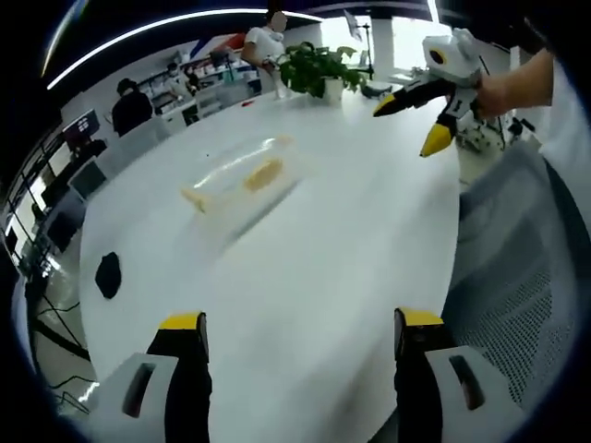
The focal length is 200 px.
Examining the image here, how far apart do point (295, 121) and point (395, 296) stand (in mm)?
587

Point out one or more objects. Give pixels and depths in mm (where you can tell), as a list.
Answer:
- white table (323, 277): 210 mm
- clear container (238, 180)
- potted plant (319, 66): 576 mm

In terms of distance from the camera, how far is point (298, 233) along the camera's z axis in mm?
257

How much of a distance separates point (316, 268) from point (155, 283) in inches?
9.12

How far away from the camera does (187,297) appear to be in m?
0.204

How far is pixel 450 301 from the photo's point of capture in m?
0.161

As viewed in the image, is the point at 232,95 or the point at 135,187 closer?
the point at 135,187

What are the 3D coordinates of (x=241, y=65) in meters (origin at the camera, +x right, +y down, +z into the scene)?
(-1.418, -3.762, 3.447)

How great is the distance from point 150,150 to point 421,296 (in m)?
1.117

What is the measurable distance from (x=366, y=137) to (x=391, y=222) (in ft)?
0.958

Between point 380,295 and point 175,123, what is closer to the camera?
point 380,295

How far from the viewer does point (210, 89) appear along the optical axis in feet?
7.132

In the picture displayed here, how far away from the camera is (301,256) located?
0.764ft

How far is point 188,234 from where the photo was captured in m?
0.278

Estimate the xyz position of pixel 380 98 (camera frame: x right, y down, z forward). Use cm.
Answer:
(37.8, -58.3, 73.2)

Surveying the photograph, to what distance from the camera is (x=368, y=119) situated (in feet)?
1.812

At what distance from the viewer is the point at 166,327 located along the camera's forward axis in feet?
0.235

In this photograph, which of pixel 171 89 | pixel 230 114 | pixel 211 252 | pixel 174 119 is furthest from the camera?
pixel 171 89
